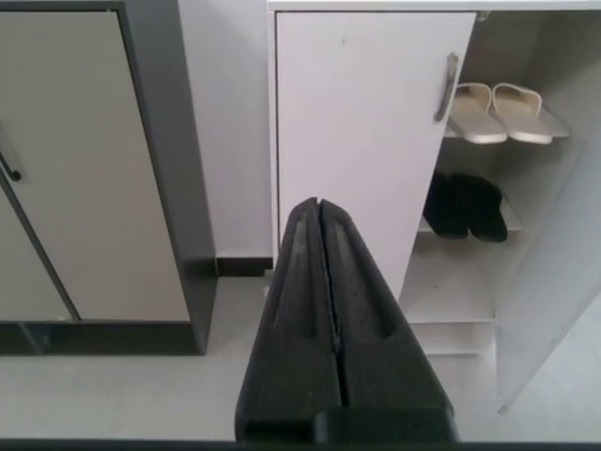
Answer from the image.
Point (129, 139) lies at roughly 23 inches from the camera.
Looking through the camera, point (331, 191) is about 26 inches away.
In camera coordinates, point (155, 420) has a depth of 34 inches.
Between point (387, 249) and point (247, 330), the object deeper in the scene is point (247, 330).
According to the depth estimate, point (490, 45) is 31 inches from the camera.
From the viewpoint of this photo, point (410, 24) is 20 inches away.
